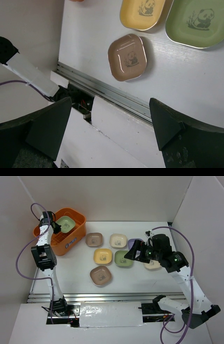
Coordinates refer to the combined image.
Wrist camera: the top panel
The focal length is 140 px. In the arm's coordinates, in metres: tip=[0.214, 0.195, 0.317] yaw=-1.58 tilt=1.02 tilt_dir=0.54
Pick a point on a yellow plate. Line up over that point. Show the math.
Yellow plate: at (141, 12)
Where the gripper would land: (183, 85)
Gap right in the picture ≈ -0.126 m
Gap up in the picture ≈ 0.226 m
Picture right, in the arm's axes = (cos(yaw), sin(yaw)) = (cos(-1.58), sin(-1.58)) = (-0.009, -1.000)
Picture up, in the arm's axes = (-sin(yaw), cos(yaw)) = (1.000, -0.009)
Move = gap right * picture right + gap up * picture up = -0.126 * (-0.009, -1.000) + 0.226 * (1.000, -0.009) = (0.227, 0.124) m
Goal = tip + move = (0.214, 0.195) + (0.227, 0.124) = (0.441, 0.319) m
Length of the move = sqrt(0.227^2 + 0.124^2) = 0.259 m
Lined up already (within 0.02 m)? 0.259 >= 0.02, so no
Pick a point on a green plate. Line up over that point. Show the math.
Green plate: at (196, 21)
Where the gripper would land: (183, 85)
Gap right in the picture ≈ 0.025 m
Gap up in the picture ≈ 0.163 m
Picture right, in the arm's axes = (cos(yaw), sin(yaw)) = (cos(-1.58), sin(-1.58)) = (-0.009, -1.000)
Picture up, in the arm's axes = (-sin(yaw), cos(yaw)) = (1.000, -0.009)
Move = gap right * picture right + gap up * picture up = 0.025 * (-0.009, -1.000) + 0.163 * (1.000, -0.009) = (0.163, -0.026) m
Goal = tip + move = (0.214, 0.195) + (0.163, -0.026) = (0.377, 0.169) m
Length of the move = sqrt(0.163^2 + (-0.026)^2) = 0.165 m
Lined up already (within 0.02 m)? 0.165 >= 0.02, so no
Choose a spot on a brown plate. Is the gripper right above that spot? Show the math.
Brown plate: at (128, 57)
Where the gripper would land: (183, 85)
Gap right in the picture ≈ -0.180 m
Gap up in the picture ≈ 0.085 m
Picture right, in the arm's axes = (cos(yaw), sin(yaw)) = (cos(-1.58), sin(-1.58)) = (-0.009, -1.000)
Picture up, in the arm's axes = (-sin(yaw), cos(yaw)) = (1.000, -0.009)
Move = gap right * picture right + gap up * picture up = -0.180 * (-0.009, -1.000) + 0.085 * (1.000, -0.009) = (0.087, 0.179) m
Goal = tip + move = (0.214, 0.195) + (0.087, 0.179) = (0.301, 0.374) m
Length of the move = sqrt(0.087^2 + 0.179^2) = 0.199 m
Lined up (within 0.02 m)? 0.199 >= 0.02, so no
